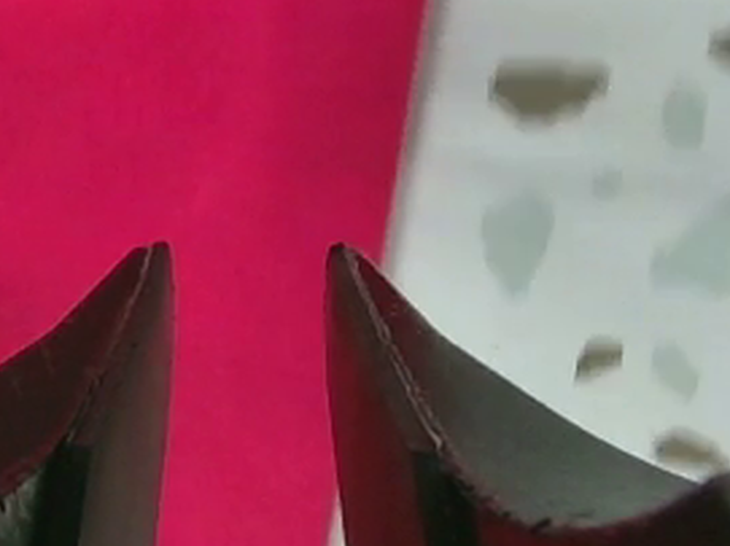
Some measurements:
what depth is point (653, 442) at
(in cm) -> 21.1
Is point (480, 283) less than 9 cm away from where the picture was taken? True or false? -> false
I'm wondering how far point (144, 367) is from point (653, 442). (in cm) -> 13.3
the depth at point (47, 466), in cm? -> 7.4
